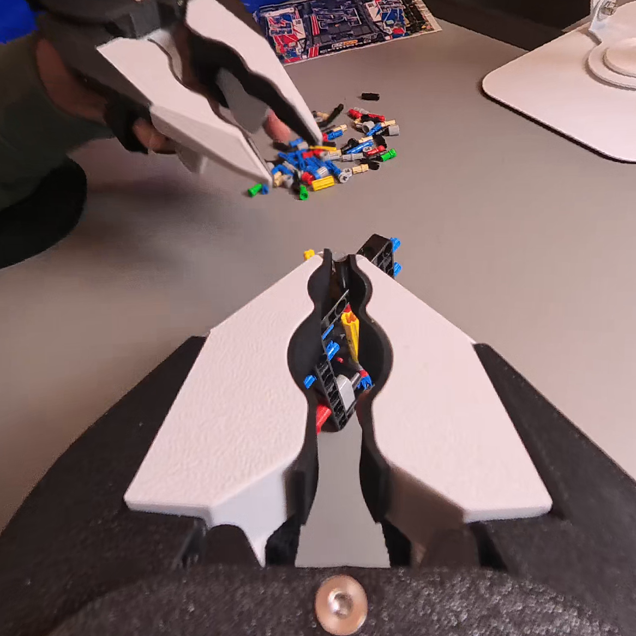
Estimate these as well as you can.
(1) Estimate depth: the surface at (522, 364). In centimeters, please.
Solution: 22.1 centimeters
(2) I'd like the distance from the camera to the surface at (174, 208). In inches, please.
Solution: 13.9 inches
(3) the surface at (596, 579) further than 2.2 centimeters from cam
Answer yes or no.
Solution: yes
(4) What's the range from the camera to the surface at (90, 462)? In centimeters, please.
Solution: 7.3 centimeters
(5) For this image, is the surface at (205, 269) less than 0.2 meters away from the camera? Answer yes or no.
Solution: no
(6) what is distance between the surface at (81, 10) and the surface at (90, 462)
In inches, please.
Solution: 9.2 inches
